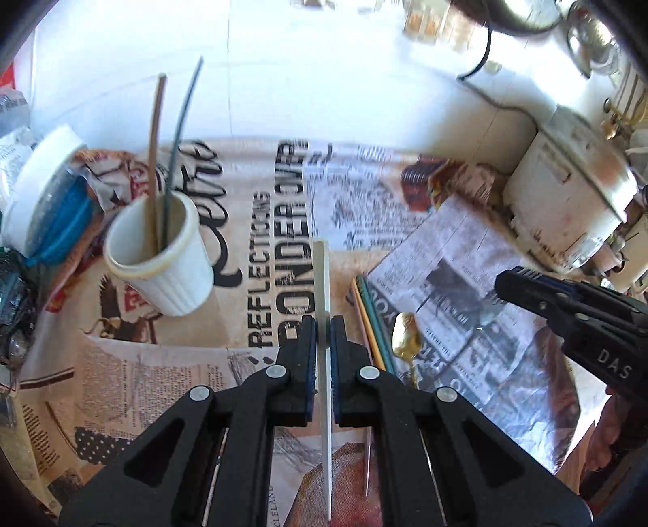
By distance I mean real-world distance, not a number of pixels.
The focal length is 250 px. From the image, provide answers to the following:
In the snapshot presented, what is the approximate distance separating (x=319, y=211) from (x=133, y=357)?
28.7 cm

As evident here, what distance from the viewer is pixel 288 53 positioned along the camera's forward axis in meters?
0.228

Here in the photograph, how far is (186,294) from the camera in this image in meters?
0.201

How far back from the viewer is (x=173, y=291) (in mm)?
183

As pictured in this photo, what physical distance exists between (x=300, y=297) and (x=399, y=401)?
19.6 centimetres

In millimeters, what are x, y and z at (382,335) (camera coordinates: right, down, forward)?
(57, 73, 234)

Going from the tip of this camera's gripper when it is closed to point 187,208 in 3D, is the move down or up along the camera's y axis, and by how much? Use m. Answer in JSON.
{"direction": "up", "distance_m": 0.077}

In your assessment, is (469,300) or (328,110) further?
(328,110)

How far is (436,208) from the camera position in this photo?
373 millimetres

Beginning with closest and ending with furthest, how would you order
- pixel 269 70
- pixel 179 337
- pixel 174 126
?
pixel 179 337, pixel 269 70, pixel 174 126

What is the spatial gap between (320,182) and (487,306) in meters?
0.300

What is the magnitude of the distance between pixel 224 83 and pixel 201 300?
0.272 m

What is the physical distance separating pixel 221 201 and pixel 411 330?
0.942ft

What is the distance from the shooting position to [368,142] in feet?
1.182

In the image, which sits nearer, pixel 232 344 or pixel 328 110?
pixel 232 344

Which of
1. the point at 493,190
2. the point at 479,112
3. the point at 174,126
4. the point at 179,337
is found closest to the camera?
the point at 179,337

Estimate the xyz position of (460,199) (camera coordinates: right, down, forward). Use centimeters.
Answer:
(25.3, -11.5, 40.6)

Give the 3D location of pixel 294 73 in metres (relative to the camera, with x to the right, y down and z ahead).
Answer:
(-0.039, -0.242, 0.254)

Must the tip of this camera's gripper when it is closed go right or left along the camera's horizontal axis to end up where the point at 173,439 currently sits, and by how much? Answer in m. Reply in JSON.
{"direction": "left", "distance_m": 0.044}

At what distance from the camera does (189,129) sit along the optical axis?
11.28 inches

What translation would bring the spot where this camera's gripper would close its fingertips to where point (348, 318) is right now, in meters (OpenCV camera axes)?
(0.024, 0.024, 0.118)

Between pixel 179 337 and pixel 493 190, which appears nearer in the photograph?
pixel 179 337

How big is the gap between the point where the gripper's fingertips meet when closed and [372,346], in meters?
0.116

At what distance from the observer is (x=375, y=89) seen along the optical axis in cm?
28.5

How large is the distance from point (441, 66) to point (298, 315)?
1.279ft

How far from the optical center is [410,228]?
33.5 cm

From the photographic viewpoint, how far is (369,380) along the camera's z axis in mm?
74
